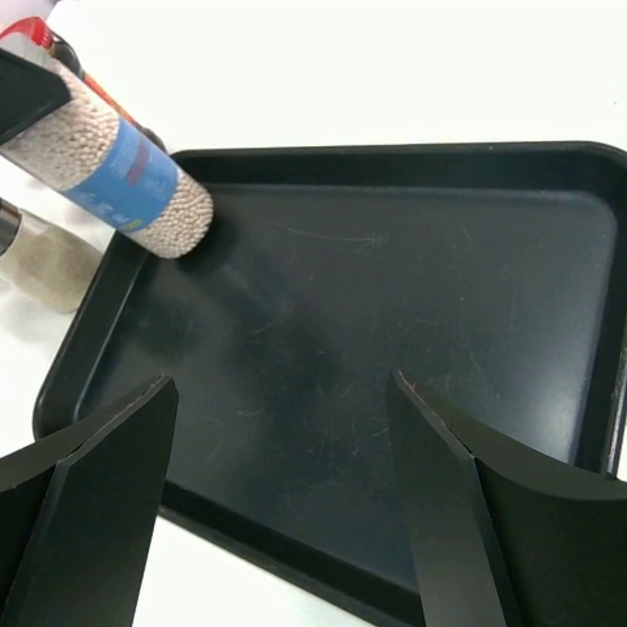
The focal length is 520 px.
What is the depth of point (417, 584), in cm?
22.7
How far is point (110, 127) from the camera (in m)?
0.278
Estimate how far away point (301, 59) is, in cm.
41.2
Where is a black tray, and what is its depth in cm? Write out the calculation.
Location: (482, 271)
Edges: (260, 564), (467, 145)
Apparent size = sqrt((467 - 260)**2 + (564 - 145)**2) = 467 px
True size ~ 24.2 cm
Distance = focal length * true size / apparent size = 520 * 24.2 / 467 = 26.9 cm
